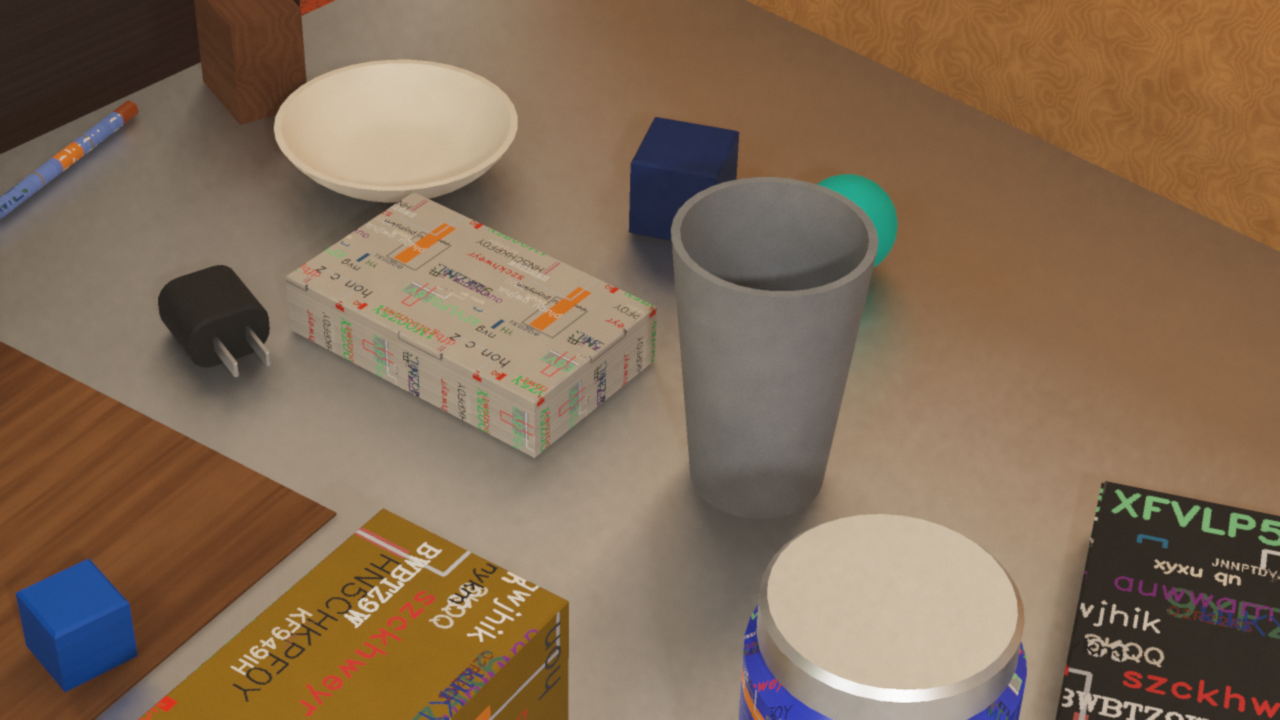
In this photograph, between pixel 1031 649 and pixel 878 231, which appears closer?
pixel 1031 649

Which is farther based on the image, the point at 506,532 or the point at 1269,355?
the point at 1269,355

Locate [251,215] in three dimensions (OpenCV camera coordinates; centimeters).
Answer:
(-15.8, -5.9, 92.5)

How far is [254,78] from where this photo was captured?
3.174ft

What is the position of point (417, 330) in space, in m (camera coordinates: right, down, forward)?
(-0.080, -0.011, 0.824)

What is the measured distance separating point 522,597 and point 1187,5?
410 mm

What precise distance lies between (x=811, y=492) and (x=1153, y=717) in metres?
0.154

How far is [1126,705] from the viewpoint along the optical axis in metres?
0.692

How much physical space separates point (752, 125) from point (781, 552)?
0.422 metres

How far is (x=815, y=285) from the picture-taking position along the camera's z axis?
0.782 meters

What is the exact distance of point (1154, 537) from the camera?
75.1cm

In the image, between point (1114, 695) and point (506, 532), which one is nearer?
point (1114, 695)

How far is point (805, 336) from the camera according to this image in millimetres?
731

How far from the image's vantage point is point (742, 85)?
1.013 meters

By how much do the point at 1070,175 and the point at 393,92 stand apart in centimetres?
29.1

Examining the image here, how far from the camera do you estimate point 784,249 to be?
2.561 feet

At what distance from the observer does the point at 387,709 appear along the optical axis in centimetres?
61.5
